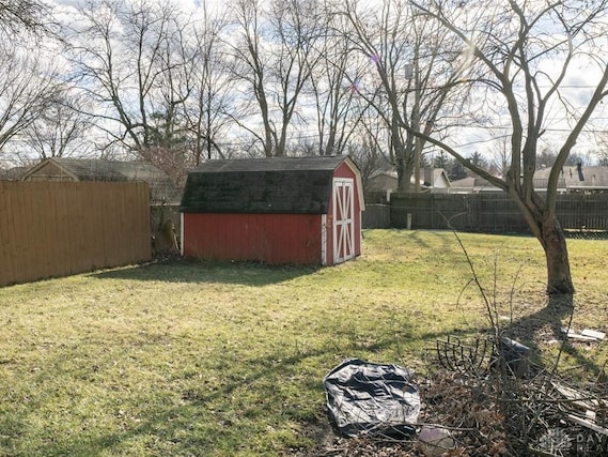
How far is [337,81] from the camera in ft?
80.1

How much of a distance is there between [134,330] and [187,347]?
3.36 ft

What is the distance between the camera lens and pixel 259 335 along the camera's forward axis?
5.30 metres

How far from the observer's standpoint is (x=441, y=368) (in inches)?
165

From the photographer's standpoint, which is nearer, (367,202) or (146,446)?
(146,446)

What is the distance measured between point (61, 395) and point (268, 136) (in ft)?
74.4

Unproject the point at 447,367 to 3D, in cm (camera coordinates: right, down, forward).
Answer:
(126, 123, 413)

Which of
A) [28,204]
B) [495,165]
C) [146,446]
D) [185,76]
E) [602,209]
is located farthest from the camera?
[495,165]

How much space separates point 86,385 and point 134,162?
19570mm

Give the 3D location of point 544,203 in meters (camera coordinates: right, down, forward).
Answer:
(3.74, -0.38, 7.26)

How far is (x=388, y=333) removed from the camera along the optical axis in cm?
537

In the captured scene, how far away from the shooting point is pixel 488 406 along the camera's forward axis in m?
2.95

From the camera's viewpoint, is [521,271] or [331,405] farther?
[521,271]

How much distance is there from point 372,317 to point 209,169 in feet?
25.2

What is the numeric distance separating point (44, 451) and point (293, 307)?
4.05 meters

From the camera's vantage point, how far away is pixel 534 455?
263 cm

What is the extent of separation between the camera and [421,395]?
3.69 meters

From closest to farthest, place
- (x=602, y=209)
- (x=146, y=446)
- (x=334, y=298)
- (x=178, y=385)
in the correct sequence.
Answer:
(x=146, y=446), (x=178, y=385), (x=334, y=298), (x=602, y=209)

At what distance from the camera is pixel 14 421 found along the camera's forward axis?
329cm

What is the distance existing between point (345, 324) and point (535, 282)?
190 inches

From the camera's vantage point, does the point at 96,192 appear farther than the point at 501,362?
Yes

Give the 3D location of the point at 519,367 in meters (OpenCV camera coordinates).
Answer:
(1.71, 1.10, 3.68)

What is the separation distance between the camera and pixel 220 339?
202 inches
